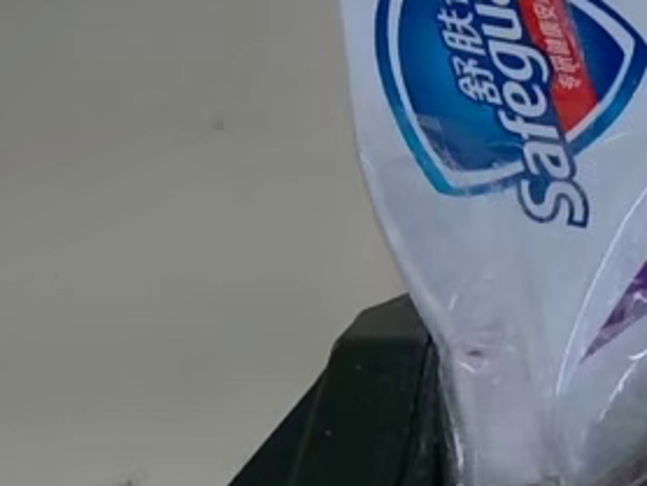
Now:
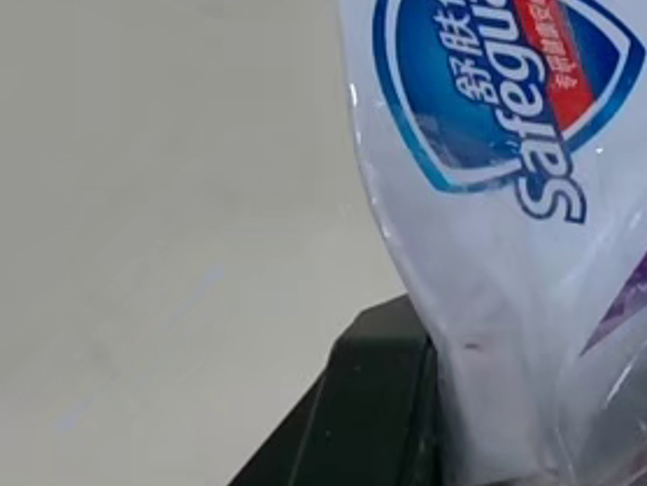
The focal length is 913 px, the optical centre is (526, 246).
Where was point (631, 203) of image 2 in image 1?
moved
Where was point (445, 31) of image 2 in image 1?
moved
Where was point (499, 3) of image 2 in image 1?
moved
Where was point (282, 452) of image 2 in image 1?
on the gripper
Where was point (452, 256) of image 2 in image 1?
moved
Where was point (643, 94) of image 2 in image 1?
moved
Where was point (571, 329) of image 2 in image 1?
moved
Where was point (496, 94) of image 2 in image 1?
moved
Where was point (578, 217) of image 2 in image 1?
moved
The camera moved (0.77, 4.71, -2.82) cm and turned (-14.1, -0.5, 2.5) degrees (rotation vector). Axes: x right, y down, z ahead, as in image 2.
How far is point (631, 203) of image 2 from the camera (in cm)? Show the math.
Same point in image 1: it moved, so can't triangulate
Depth ≈ 8.2 cm
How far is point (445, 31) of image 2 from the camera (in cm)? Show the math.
Same point in image 1: it moved, so can't triangulate
Depth ≈ 9.2 cm
